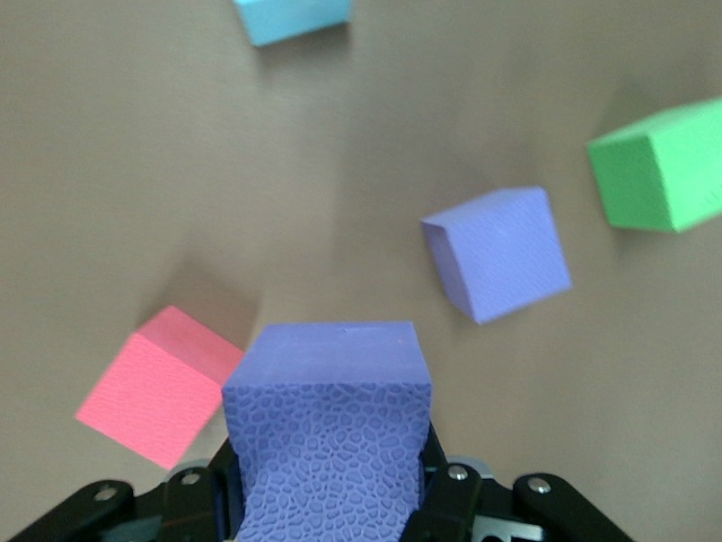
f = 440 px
Teleop here, how wide is the red block located at (156, 395) so I can set the jaws in meters?
0.061 meters.
Looking at this photo, is the purple block located at (327, 401) or the light blue block located at (272, 22) farther from where the picture was taken?
The light blue block.
